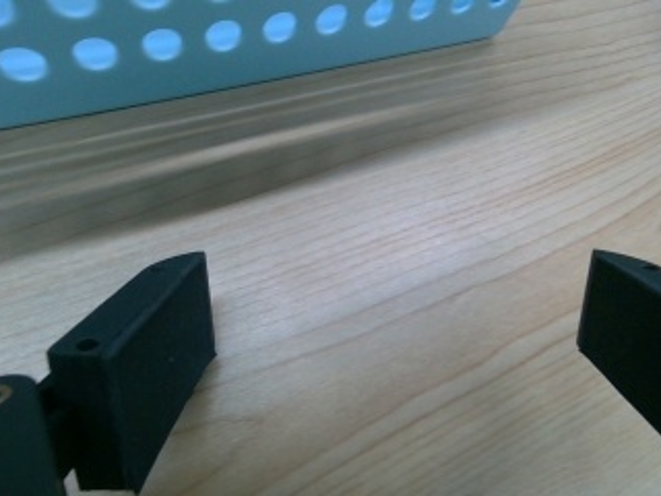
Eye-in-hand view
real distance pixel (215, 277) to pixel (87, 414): 5.4 centimeters
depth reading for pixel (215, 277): 11.4 centimeters
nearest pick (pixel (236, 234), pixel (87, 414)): Pixel (87, 414)
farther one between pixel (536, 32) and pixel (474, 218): Pixel (536, 32)
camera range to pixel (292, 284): 11.6 centimeters
